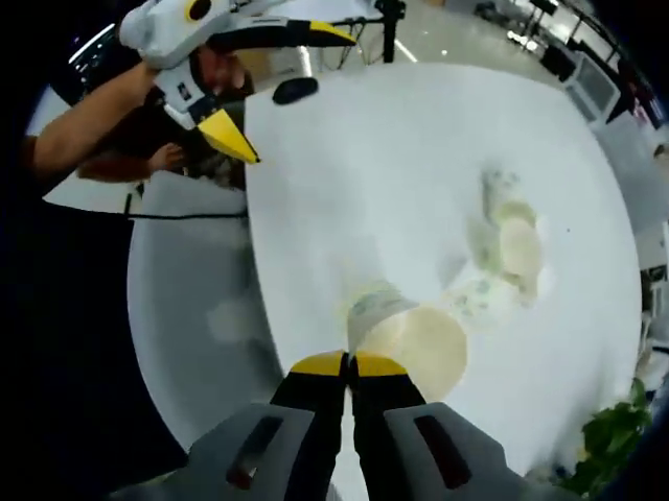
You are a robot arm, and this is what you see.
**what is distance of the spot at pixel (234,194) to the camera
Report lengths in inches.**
12.8 in.

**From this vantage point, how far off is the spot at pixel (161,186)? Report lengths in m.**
0.205 m.

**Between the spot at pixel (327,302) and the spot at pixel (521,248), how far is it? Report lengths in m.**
0.263 m.

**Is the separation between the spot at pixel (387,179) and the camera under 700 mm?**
Yep.

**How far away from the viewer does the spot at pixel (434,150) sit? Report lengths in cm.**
32.5 cm.

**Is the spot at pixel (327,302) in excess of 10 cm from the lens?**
Yep.

